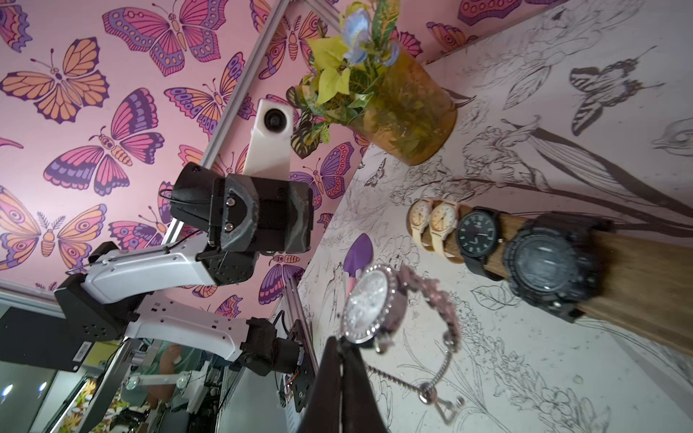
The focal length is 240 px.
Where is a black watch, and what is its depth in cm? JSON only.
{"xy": [554, 266], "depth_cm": 15.8}
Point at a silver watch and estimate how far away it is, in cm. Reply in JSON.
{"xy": [374, 328], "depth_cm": 8.5}
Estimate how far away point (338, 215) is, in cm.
73.3
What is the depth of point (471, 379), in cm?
26.0
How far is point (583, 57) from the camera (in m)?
0.298
